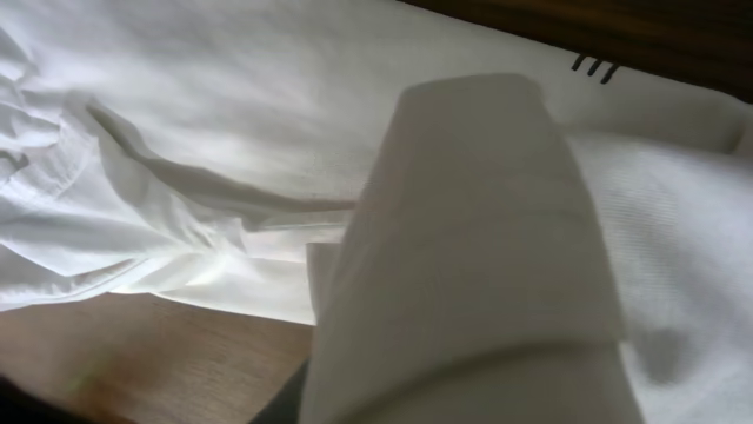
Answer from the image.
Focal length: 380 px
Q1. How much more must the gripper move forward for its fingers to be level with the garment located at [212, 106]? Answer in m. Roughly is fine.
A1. 0.10

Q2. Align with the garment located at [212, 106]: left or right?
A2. left

